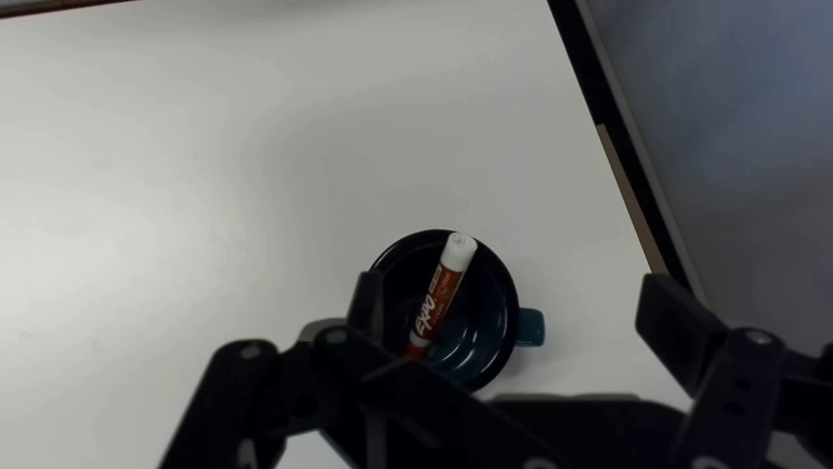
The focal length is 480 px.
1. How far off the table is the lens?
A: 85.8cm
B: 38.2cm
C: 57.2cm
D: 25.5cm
B
